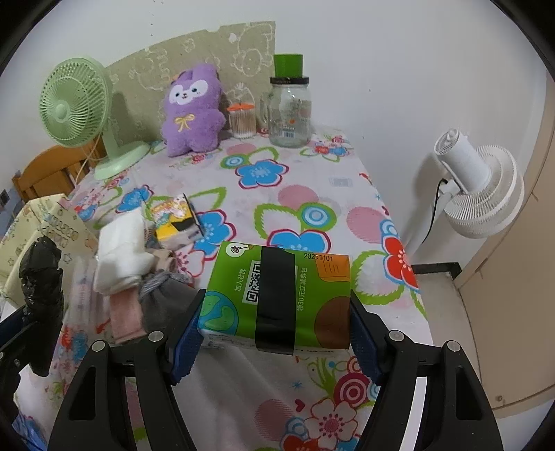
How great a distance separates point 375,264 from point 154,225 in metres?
0.260

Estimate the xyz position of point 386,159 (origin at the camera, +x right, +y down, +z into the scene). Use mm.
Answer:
(313, -221, 514)

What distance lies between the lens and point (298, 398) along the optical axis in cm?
12.0

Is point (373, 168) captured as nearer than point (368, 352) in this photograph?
No

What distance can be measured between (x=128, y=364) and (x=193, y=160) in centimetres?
37.8

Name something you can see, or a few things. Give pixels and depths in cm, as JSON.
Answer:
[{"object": "flowered tablecloth", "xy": [305, 194], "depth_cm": 27.6}, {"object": "green tissue pack", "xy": [277, 295], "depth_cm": 9.6}]

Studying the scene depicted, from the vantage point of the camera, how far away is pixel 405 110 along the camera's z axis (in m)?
0.404

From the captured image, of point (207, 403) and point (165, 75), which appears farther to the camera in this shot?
point (165, 75)

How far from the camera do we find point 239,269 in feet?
0.340

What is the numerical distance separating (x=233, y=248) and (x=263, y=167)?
0.247m

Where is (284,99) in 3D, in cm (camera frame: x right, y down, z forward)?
(1.6, -23.6, 31.0)

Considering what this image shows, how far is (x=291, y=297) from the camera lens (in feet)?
0.314

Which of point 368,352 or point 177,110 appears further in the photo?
point 177,110

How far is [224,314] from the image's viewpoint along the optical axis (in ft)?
0.296

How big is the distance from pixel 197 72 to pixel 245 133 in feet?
0.624

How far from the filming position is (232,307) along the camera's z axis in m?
0.092

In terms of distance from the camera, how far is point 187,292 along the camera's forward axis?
15.3cm

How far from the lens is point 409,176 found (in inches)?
21.42
